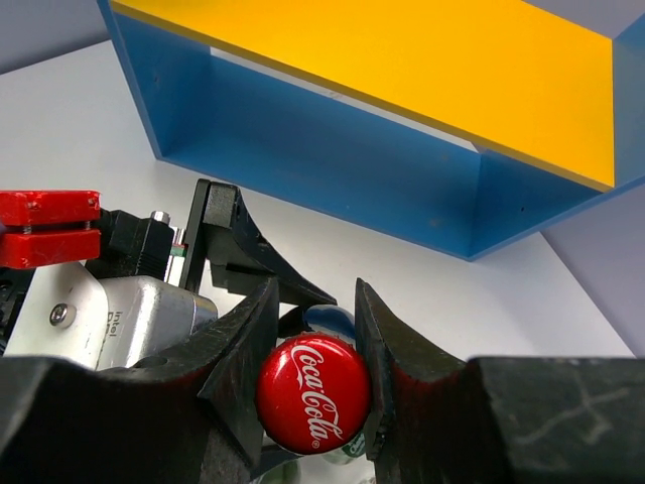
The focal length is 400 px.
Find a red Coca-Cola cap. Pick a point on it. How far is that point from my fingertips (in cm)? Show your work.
Where the fingertips would meet: at (316, 289), depth ≈ 14.9 cm
Red Coca-Cola cap: at (312, 395), depth ≈ 8.9 cm
Forward = object depth - fingertip depth = 8.9 - 14.9 = -6.0 cm
Right of the fingertips ≈ 0.1 cm
Down from the fingertips ≈ 1.7 cm
Straight-line distance = √(forward² + right² + down²) = √((-6.0)² + 0.1² + 1.7²) = 6.2 cm
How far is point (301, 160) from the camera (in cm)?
61.6
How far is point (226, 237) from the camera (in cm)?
17.2
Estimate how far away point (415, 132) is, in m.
0.68
